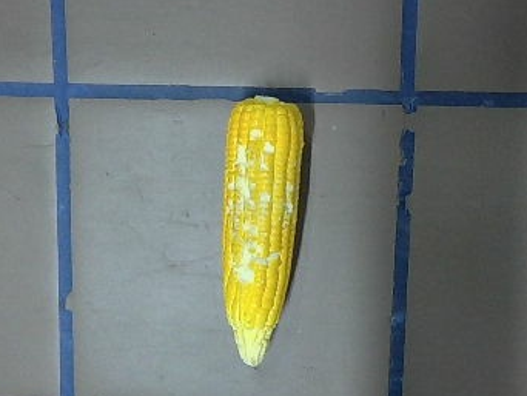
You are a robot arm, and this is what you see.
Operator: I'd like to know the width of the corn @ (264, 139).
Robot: 4.7 centimetres
